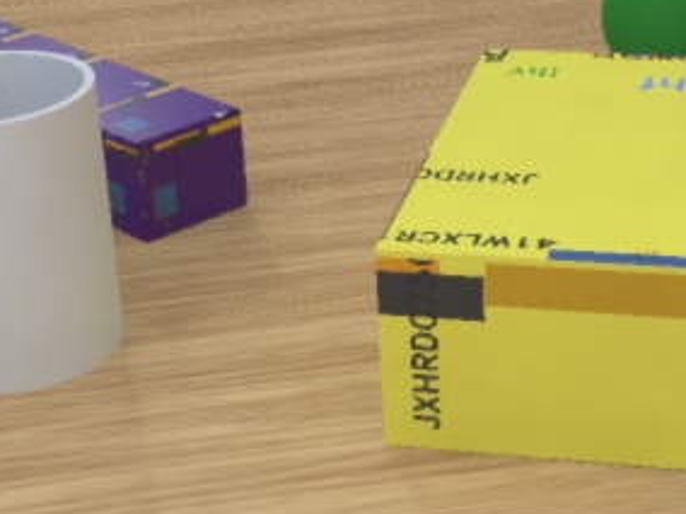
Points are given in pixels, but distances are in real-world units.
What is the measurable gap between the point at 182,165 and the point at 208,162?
0.012m

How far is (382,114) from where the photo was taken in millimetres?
788

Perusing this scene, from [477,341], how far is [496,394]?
0.017 m

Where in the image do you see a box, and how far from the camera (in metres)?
[564, 261], 0.504 metres

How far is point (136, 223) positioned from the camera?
2.234ft

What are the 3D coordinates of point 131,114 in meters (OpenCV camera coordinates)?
(-0.078, -0.052, 0.691)

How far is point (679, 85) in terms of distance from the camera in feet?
2.030

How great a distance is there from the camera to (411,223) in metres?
0.530

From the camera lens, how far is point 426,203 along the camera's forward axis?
542 mm

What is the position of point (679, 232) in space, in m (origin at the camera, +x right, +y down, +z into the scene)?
(0.092, -0.007, 0.514)

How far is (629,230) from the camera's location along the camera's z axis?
518mm

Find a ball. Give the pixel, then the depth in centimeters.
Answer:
(670, 6), 77.0 centimeters

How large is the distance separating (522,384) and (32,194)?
0.517 feet

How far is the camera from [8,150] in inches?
21.77

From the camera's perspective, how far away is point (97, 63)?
0.745 meters
